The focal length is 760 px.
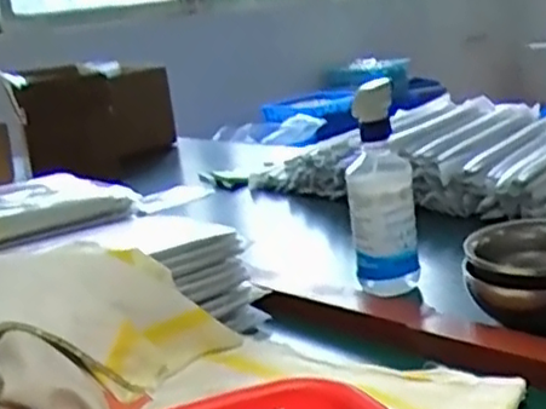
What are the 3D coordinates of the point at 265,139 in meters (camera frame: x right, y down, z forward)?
(-0.026, -0.228, 2.673)

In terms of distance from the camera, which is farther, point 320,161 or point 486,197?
point 320,161

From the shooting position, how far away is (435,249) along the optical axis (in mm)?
1035

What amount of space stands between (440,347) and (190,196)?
0.769m

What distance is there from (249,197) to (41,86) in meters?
0.500

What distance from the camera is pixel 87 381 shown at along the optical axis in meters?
0.593

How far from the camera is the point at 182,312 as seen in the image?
0.703m

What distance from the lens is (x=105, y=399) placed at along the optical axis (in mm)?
603

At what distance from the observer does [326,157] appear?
120.6 centimetres

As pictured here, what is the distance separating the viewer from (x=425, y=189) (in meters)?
1.066

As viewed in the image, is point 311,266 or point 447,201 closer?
point 447,201

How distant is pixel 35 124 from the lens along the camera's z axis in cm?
150.4

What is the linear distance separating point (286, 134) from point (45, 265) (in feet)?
6.824

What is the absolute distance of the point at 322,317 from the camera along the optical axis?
78.2cm

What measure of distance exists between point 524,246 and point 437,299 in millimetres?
317

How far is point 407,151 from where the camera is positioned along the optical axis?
111.6 centimetres

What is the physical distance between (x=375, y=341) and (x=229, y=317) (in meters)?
0.153

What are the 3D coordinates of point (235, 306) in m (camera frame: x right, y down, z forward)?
(-0.038, 0.102, 0.760)

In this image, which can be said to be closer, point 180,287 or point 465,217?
point 180,287

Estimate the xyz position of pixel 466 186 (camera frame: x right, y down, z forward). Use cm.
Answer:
(26.6, -2.4, 104.1)

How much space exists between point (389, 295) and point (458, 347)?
13.9 centimetres

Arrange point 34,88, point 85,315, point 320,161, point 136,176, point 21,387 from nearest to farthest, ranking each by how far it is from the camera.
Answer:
point 21,387 < point 85,315 < point 320,161 < point 34,88 < point 136,176

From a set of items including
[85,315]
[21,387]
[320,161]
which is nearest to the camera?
[21,387]
